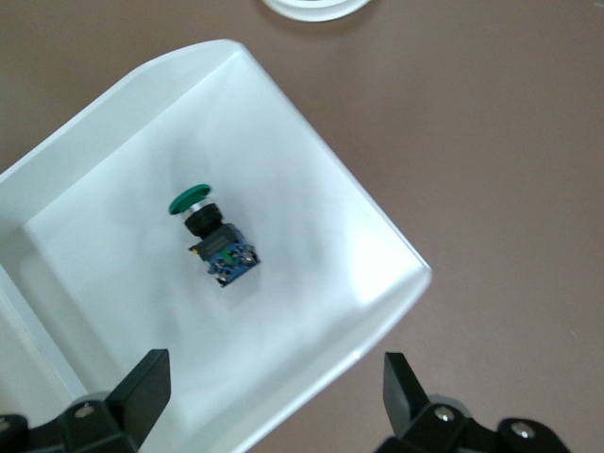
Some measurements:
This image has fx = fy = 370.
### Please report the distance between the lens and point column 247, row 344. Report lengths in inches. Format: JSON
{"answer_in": 12.2}

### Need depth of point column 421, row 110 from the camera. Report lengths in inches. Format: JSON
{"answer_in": 14.6}

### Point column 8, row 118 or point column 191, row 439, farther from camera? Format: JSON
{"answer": "point column 8, row 118"}

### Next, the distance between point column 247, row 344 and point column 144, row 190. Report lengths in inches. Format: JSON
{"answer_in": 6.5}

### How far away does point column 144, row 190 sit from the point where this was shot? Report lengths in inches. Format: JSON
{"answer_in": 12.8}

